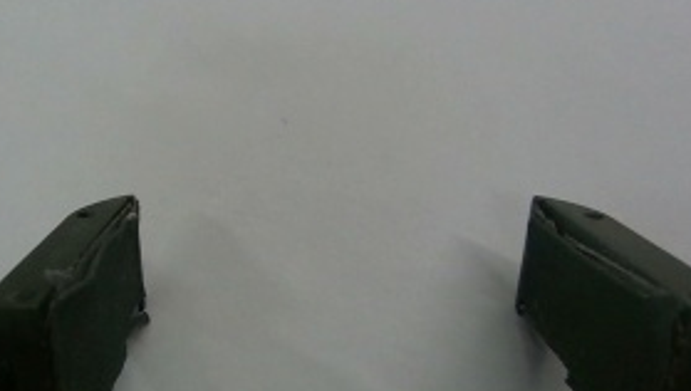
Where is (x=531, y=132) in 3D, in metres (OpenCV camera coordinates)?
(0.043, -0.015, 0.132)

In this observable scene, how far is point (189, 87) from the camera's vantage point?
12.9cm

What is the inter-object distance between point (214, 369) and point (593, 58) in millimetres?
123

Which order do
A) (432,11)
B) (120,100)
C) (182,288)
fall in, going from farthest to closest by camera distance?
1. (432,11)
2. (120,100)
3. (182,288)

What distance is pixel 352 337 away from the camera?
10.3 centimetres

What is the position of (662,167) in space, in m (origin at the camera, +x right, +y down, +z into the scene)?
(0.073, -0.007, 0.133)

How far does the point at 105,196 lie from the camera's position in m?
0.112

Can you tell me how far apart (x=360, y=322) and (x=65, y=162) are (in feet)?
0.243

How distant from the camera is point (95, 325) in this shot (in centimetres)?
6.9

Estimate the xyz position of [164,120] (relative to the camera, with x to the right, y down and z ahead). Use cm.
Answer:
(-4.3, -1.8, 12.3)

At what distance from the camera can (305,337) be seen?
0.335 ft

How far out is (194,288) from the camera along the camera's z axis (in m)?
0.104

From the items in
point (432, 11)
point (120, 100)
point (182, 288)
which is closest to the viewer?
point (182, 288)

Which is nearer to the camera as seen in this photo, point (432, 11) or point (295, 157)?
point (295, 157)

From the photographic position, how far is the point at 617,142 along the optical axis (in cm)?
13.4

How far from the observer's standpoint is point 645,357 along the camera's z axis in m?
0.067

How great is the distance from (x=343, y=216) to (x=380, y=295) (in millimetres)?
19

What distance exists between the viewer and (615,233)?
81 mm

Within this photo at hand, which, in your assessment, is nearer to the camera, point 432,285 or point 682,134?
point 432,285

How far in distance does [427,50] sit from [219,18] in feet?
0.182

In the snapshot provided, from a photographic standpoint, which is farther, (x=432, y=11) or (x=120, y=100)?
(x=432, y=11)

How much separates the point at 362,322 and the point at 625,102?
3.50 inches

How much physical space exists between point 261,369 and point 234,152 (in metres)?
0.049
